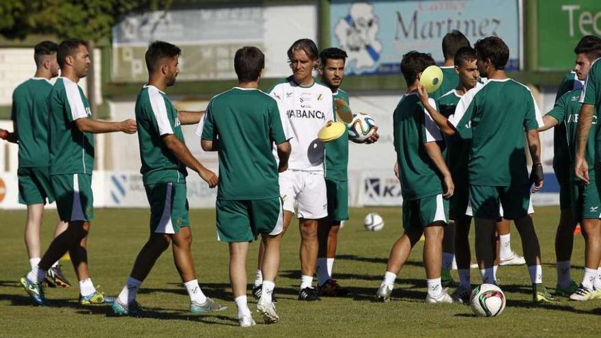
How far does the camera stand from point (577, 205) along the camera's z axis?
1903 cm

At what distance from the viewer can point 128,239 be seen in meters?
37.5

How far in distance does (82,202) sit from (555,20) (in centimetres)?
4445

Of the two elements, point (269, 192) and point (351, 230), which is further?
point (351, 230)

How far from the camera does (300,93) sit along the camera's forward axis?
2091 cm

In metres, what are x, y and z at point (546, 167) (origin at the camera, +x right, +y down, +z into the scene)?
(6.53, -0.04, 60.50)

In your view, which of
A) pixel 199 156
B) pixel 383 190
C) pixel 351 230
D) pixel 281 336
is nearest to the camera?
pixel 281 336

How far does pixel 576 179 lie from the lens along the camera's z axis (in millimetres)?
18812

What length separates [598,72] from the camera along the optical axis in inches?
678

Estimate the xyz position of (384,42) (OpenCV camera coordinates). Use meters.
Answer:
(2.47, -3.72, 67.06)

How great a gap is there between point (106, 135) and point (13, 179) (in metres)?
15.8

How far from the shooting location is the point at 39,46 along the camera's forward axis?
23.6 metres

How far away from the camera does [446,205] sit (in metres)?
19.6

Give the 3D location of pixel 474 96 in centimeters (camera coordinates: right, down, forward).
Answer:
(144, -60, 1878)

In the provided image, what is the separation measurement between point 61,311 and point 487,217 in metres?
3.94

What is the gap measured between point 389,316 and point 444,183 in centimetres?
201

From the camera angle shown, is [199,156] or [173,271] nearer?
[173,271]

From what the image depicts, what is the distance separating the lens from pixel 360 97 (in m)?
67.8

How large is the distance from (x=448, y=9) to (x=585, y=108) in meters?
48.3

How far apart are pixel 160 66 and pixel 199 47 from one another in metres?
51.9

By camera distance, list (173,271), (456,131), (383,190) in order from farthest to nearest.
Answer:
(383,190) > (173,271) > (456,131)

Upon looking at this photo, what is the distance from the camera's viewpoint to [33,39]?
69.9 m

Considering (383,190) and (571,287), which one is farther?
(383,190)
